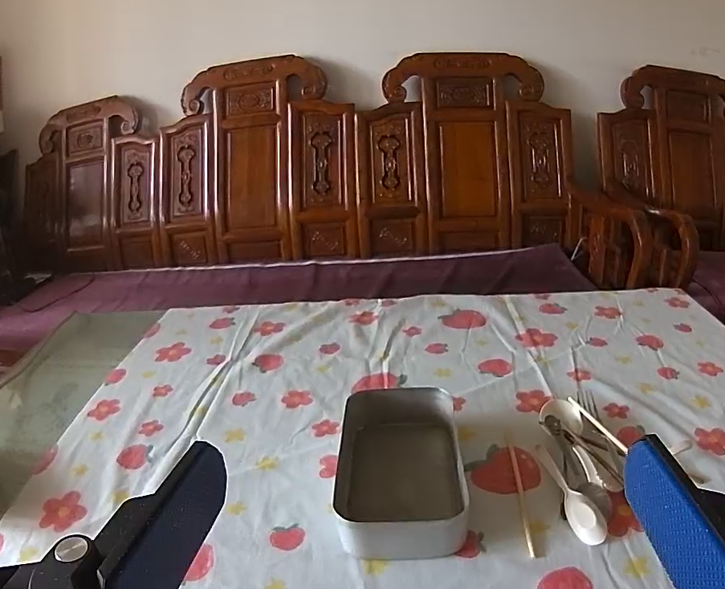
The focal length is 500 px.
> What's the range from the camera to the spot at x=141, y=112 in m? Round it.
1.6
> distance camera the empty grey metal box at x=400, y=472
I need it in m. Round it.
0.5
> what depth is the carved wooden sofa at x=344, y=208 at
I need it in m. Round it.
1.6
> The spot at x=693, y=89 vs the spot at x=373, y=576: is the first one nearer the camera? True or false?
False.
